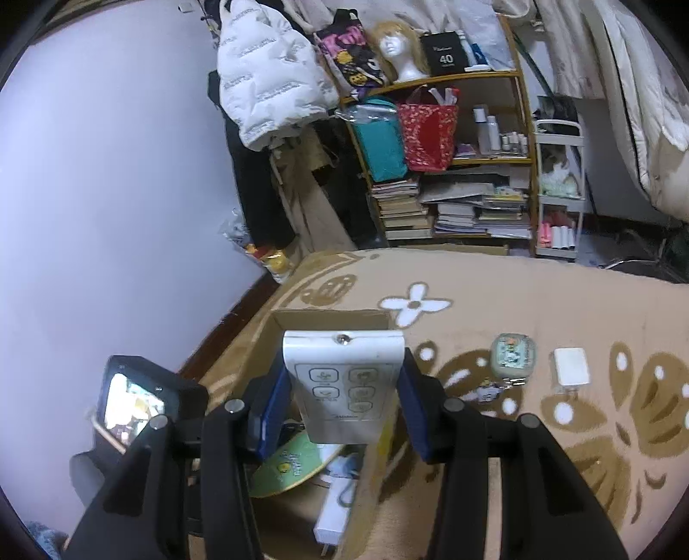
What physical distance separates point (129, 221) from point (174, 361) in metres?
0.654

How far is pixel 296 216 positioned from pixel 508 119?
3.394 feet

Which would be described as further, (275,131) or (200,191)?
(200,191)

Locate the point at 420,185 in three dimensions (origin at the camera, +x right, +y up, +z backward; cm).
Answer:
(32.3, 42.9, -103.1)

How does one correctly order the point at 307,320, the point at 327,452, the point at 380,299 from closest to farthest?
1. the point at 327,452
2. the point at 307,320
3. the point at 380,299

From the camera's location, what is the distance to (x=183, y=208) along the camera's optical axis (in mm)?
975

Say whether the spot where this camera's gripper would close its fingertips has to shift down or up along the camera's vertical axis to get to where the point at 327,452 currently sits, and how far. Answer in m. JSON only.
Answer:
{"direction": "down", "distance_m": 0.119}

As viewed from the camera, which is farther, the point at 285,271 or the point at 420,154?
the point at 285,271

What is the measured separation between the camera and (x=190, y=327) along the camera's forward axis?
1078 mm

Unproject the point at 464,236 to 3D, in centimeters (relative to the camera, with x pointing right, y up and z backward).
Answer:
(51.1, 21.2, -103.2)

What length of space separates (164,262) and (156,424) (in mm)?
1144

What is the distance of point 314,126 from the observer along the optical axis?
3.221ft

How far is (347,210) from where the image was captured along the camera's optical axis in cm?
120.2

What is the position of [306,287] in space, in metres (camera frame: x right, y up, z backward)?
(-0.081, -0.002, -0.563)

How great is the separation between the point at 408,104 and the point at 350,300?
0.730 metres

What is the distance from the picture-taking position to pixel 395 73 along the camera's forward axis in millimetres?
749

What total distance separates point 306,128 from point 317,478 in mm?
1129

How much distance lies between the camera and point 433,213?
3.493ft

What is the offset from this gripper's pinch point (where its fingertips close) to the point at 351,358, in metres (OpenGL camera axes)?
(0.002, 0.007, 0.024)

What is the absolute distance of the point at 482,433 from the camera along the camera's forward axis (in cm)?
6.1

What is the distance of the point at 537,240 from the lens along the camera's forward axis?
86.6 cm

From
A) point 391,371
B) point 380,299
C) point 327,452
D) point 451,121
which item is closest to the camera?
point 391,371

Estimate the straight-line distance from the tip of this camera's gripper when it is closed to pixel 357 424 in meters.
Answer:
0.037

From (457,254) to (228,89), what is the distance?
833 millimetres

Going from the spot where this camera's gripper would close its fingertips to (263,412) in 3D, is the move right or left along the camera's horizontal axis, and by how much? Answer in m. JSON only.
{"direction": "left", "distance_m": 0.027}

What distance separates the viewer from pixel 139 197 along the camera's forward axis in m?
0.804
